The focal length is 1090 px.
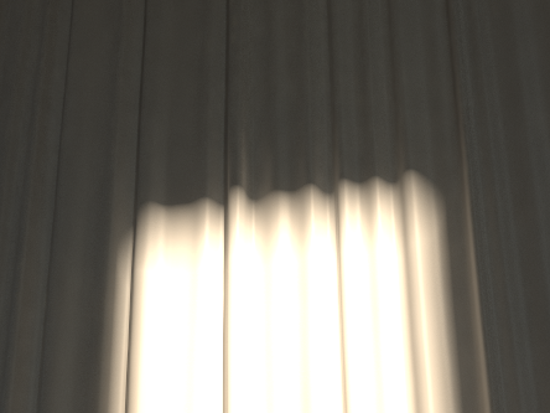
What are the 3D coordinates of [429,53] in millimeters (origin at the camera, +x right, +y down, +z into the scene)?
(922, -907, 6652)

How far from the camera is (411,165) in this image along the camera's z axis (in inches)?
247

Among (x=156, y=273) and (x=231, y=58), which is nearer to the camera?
(x=156, y=273)

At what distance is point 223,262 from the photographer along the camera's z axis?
637 cm

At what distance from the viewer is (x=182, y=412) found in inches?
234

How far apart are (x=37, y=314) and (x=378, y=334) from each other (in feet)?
6.90

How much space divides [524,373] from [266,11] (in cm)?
290

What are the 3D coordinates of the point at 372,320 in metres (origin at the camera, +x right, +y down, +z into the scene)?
(0.53, 0.62, 5.94)

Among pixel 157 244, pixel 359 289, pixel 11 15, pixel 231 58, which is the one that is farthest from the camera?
pixel 11 15

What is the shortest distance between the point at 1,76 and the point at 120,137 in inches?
44.2

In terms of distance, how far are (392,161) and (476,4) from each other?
112 centimetres

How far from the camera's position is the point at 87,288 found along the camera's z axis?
6.47m

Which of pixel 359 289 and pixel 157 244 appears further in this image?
pixel 157 244

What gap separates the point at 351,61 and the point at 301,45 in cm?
34

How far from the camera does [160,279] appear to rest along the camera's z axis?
6.36 metres

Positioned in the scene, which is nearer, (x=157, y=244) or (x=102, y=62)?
(x=157, y=244)

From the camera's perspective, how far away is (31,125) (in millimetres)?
7076

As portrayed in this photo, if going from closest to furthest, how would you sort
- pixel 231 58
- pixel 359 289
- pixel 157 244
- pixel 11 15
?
pixel 359 289 < pixel 157 244 < pixel 231 58 < pixel 11 15

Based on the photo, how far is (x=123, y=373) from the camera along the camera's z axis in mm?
6208

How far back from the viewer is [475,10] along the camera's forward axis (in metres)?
6.67

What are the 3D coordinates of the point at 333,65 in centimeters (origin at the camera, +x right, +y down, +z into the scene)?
(36, -85, 673)

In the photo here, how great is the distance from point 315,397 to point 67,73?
2875mm

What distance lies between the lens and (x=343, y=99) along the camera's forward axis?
21.7 ft
